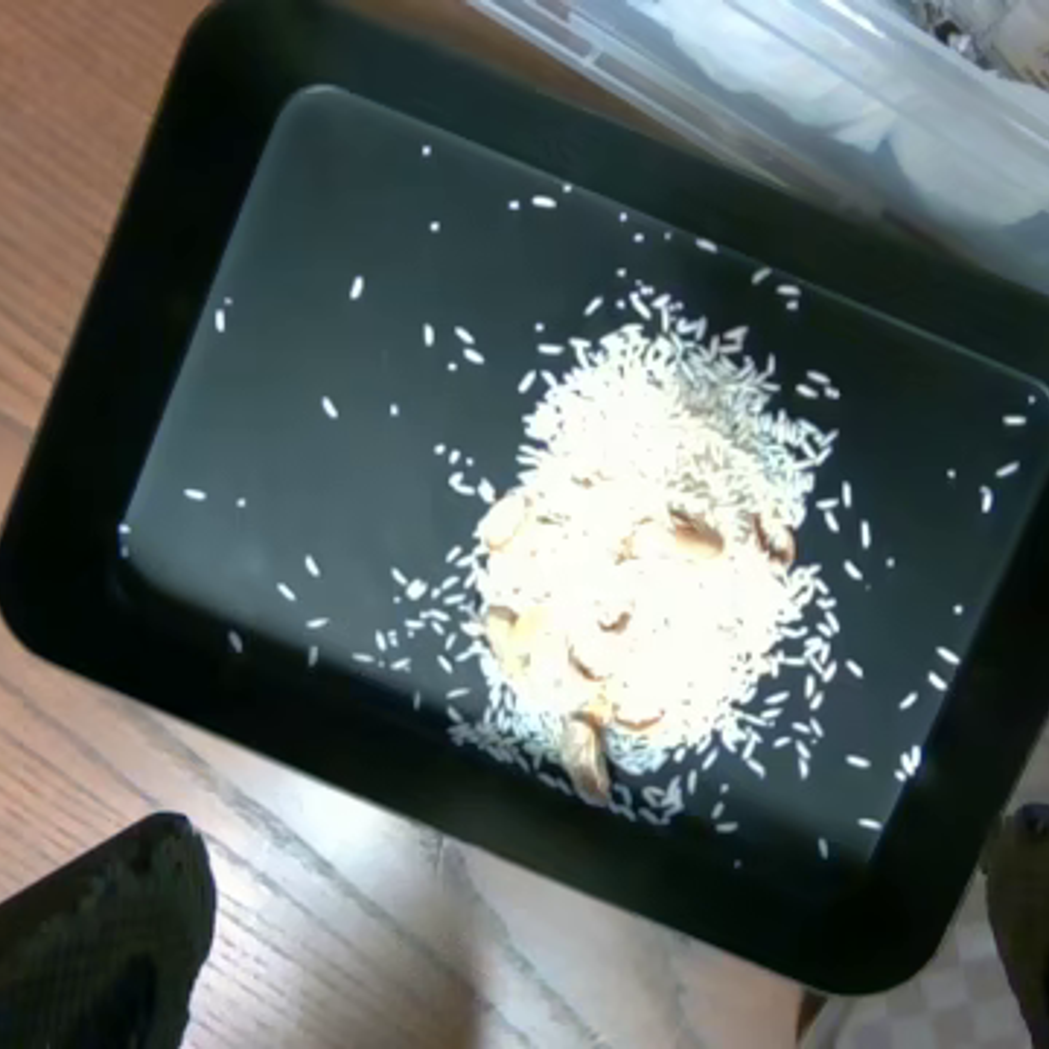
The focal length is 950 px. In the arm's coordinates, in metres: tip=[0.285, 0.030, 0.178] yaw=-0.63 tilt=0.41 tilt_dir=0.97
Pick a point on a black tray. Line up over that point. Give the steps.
Black tray: pixel (354, 164)
Spot straight below the gripper: (593, 615)
Offset right in the image ≈ -0.072 m
Offset up in the image ≈ 0.132 m
Image right, in the arm's axes = (cos(yaw), sin(yaw)) = (cos(-0.63), sin(-0.63)) = (0.808, -0.589)
Image up, in the arm's axes = (-sin(yaw), cos(yaw)) = (0.589, 0.808)
Move = offset right × image right + offset up × image up = -0.072 × (0.808, -0.589) + 0.132 × (0.589, 0.808) = (0.020, 0.149) m
Target = tip + move = (0.285, 0.030) + (0.020, 0.149) = (0.305, 0.179) m
Distance to move = √(0.020² + 0.149²) = 0.150 m
Lined up to begin with (within 0.02 m)? 0.150 ≥ 0.02, so no
